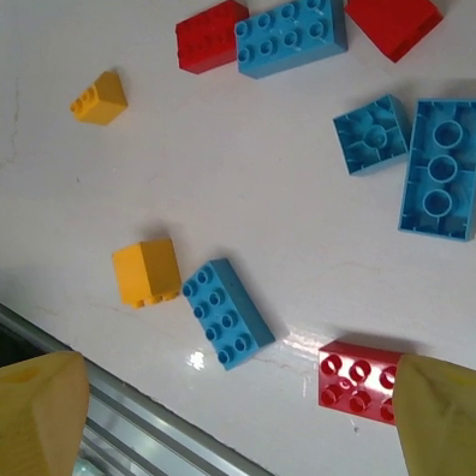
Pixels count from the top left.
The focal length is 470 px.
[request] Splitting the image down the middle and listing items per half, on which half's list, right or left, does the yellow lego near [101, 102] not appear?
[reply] right
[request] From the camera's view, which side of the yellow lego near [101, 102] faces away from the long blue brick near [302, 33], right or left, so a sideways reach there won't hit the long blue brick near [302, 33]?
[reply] left
